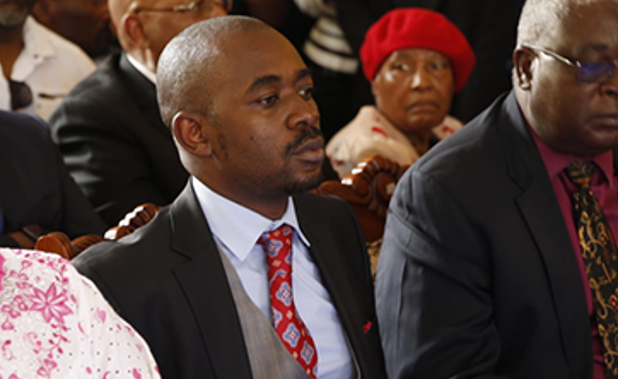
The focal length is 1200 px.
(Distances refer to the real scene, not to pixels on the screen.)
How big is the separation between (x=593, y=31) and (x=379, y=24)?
197cm

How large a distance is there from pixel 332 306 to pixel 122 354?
1.95 ft

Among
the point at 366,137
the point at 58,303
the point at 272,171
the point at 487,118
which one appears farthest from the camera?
the point at 366,137

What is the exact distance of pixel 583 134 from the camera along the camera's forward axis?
9.00 ft

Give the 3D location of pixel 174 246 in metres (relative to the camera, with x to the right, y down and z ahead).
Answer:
(-0.26, 0.11, 2.29)

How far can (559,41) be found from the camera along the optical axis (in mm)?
2759

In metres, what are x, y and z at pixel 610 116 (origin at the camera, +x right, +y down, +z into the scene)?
(0.66, -0.16, 2.72)

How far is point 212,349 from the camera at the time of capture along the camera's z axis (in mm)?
2202

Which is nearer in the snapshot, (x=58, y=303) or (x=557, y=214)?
(x=58, y=303)

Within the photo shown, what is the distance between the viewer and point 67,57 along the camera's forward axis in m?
4.56

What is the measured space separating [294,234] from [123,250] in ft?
1.21

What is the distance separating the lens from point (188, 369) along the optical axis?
2184 millimetres

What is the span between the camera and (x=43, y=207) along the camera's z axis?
3.21 metres

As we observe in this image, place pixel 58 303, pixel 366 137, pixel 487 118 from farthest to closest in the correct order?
1. pixel 366 137
2. pixel 487 118
3. pixel 58 303

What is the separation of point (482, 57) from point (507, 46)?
137 millimetres

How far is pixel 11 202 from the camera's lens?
124 inches

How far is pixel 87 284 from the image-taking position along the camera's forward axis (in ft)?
6.52

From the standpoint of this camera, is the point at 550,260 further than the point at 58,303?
Yes

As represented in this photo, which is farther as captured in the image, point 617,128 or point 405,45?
point 405,45

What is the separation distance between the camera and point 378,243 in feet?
10.3

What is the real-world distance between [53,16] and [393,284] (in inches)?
112

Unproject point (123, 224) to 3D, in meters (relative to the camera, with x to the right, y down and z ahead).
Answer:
(-0.39, 0.07, 2.49)

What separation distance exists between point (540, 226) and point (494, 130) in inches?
10.7
